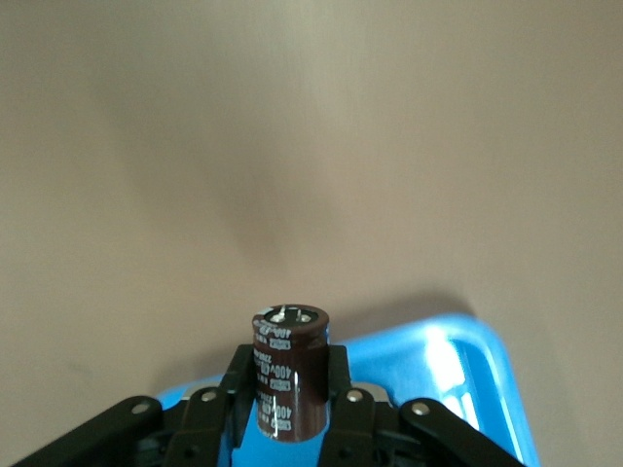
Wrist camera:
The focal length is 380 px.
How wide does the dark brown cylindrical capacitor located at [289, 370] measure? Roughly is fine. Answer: Close to 1 inch.
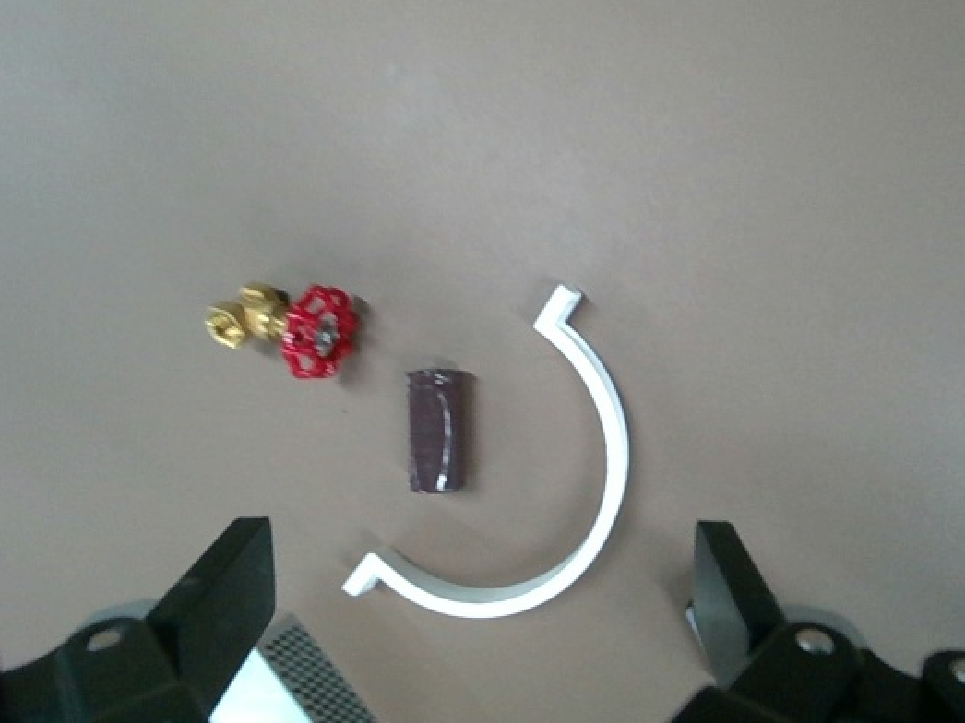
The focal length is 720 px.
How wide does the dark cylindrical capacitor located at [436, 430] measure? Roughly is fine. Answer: Close to 1 inch.
